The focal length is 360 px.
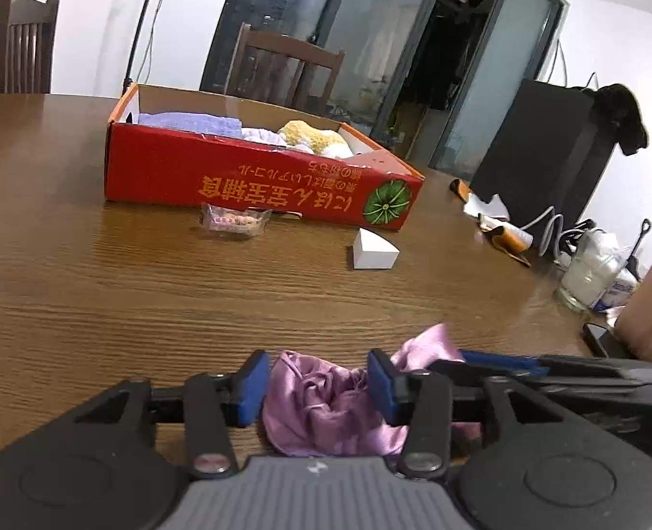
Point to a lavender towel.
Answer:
(190, 123)

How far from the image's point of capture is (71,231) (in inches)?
8.70

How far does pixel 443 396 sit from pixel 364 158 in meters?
0.371

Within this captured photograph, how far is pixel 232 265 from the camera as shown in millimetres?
260

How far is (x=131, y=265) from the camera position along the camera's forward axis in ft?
0.717

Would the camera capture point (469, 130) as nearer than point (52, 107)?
No

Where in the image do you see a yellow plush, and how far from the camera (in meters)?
(311, 136), 0.478 meters

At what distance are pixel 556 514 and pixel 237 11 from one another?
2184 millimetres

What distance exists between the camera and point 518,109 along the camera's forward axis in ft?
2.234

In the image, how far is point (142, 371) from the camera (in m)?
0.159

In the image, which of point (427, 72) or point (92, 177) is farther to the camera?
point (427, 72)

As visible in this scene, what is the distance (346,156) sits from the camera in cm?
46.3

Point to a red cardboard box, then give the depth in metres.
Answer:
(243,174), 0.305 metres

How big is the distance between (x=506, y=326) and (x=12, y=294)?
407mm

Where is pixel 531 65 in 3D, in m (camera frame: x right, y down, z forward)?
(1.635, -1.579, 2.210)

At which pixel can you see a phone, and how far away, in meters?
[598, 336], 0.370 meters

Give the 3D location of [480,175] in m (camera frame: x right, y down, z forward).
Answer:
(0.364, -0.211, 0.782)

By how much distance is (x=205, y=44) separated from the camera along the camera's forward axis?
1.557 meters

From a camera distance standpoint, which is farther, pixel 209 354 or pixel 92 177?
pixel 92 177

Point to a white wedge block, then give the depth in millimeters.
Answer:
(374, 251), 315 millimeters

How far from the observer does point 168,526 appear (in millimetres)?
40

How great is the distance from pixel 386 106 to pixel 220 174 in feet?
7.055

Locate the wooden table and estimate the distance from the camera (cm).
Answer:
(79,285), 18.5 cm
